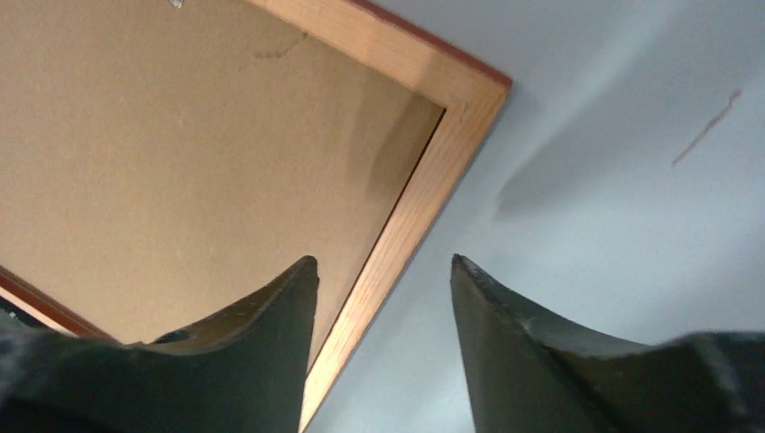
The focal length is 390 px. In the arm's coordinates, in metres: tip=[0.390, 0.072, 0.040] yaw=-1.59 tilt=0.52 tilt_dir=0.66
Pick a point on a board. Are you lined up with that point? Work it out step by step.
Board: pixel (180, 163)
Going straight down, the gripper lands at: (400, 236)
Offset right in the picture ≈ -0.115 m
Offset up in the picture ≈ 0.019 m
Picture right, in the arm's axes = (cos(yaw), sin(yaw)) = (cos(-1.59), sin(-1.59)) = (-0.019, -1.000)
Picture up, in the arm's axes = (-sin(yaw), cos(yaw)) = (1.000, -0.019)
Move = offset right * picture right + offset up * picture up = -0.115 * (-0.019, -1.000) + 0.019 * (1.000, -0.019) = (0.021, 0.115) m
Target = tip + move = (0.390, 0.072) + (0.021, 0.115) = (0.411, 0.187) m
Distance to move = sqrt(0.021^2 + 0.115^2) = 0.117 m
Lined up (within 0.02 m)? 0.117 >= 0.02, so no
